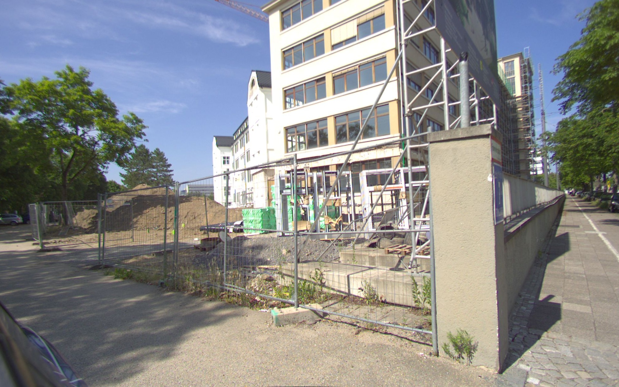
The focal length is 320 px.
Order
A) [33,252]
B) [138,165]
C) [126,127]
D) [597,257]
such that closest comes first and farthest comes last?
[597,257]
[33,252]
[126,127]
[138,165]

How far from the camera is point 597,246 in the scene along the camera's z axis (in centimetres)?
831

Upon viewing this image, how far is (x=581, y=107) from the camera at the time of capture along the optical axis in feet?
66.8

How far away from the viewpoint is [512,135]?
6377 centimetres

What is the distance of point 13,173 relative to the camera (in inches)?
1198

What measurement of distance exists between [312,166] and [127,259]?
2082 cm

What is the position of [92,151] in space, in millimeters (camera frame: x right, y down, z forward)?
(-16602, -3111, 25124)

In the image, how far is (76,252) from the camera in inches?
520

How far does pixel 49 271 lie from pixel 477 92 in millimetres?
10970

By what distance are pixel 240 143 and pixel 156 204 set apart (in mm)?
51987

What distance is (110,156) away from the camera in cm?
2198

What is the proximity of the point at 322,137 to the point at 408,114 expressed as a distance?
1269 inches

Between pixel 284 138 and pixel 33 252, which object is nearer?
pixel 33 252

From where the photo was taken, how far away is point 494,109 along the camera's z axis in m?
7.25

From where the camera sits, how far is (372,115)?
4.88m

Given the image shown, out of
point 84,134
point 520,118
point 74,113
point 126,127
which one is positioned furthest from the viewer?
point 520,118

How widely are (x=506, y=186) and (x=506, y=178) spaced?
0.10 metres

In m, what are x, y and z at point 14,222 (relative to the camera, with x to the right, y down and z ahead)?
(-36.47, 3.70, 40.41)

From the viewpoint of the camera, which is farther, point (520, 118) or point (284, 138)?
point (520, 118)

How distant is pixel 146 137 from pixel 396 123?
1961 centimetres

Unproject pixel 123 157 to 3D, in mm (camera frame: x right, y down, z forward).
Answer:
(-14002, -2618, 24823)

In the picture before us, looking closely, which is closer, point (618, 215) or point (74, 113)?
point (618, 215)

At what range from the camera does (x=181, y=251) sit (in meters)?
11.4
